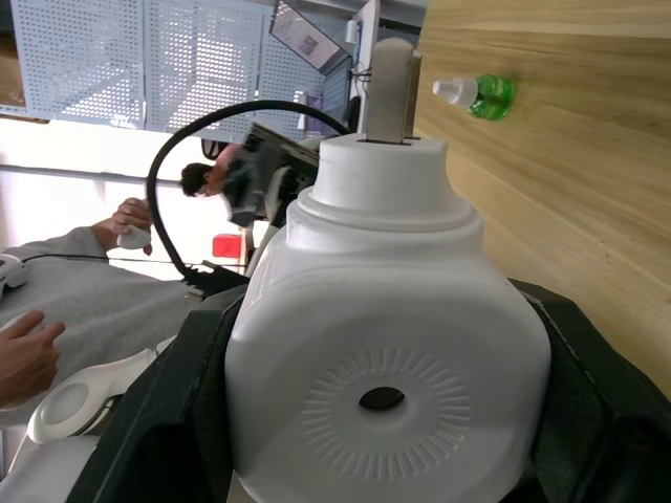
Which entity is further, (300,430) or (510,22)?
(510,22)

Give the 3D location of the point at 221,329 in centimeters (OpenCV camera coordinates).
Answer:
(-2.1, 1.4, 7.4)

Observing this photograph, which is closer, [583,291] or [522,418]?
[522,418]

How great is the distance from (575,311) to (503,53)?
17.14 inches

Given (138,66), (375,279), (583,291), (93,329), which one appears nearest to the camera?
(375,279)

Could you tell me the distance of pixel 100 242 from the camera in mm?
879

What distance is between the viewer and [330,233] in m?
0.07

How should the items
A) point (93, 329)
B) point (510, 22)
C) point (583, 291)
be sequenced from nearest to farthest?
1. point (583, 291)
2. point (510, 22)
3. point (93, 329)

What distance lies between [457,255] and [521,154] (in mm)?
368

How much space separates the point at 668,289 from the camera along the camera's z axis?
252mm

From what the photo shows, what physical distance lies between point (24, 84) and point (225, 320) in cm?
153.9

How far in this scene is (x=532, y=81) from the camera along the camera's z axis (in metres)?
0.38

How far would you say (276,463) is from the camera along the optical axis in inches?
2.90

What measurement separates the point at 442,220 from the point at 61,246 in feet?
3.28

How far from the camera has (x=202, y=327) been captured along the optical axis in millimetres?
74

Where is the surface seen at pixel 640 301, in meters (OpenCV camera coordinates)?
(0.203, 0.032, 0.270)

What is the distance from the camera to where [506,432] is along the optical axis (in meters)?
0.07

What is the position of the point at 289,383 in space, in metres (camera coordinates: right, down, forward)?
(-0.008, 0.022, 0.067)

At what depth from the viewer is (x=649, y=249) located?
0.27 metres

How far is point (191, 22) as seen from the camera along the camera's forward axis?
1.25 metres

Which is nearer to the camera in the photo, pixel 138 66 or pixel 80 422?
pixel 80 422

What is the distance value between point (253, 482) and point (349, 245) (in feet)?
0.15

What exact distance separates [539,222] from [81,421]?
42.1cm
